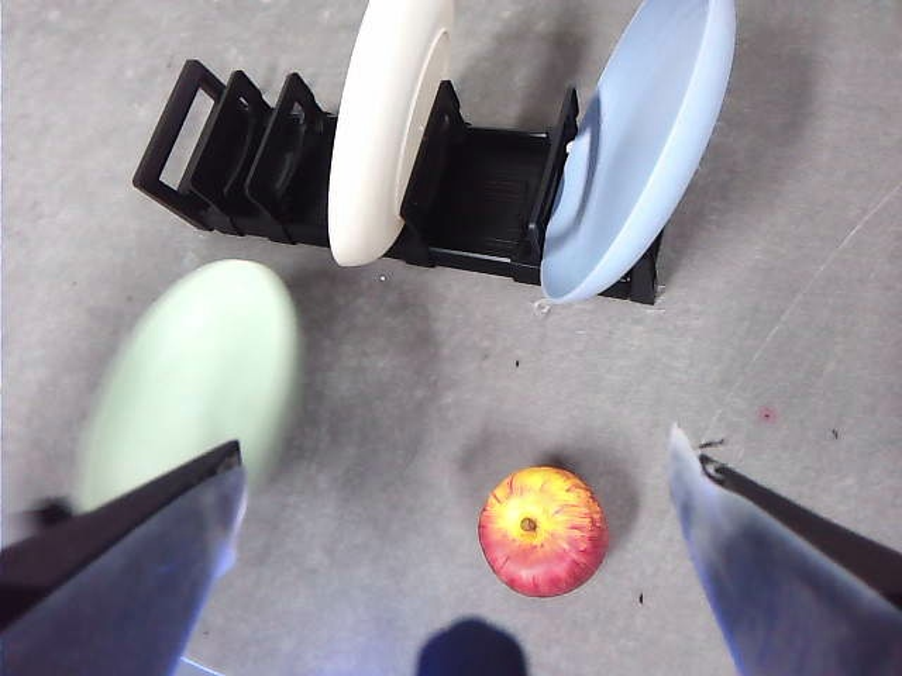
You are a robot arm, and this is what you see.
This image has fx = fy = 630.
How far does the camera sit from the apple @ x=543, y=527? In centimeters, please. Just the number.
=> 34.6
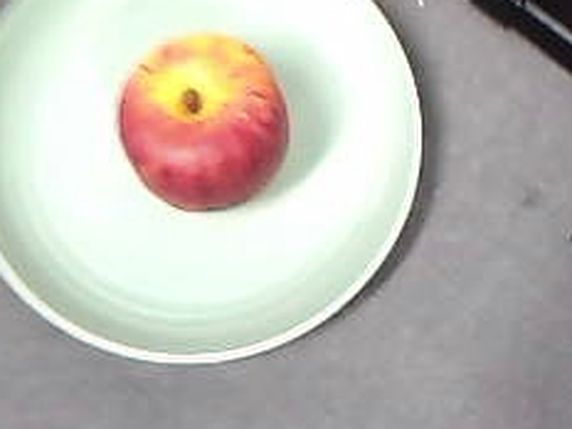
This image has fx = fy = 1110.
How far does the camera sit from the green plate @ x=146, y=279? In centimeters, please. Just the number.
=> 48.0
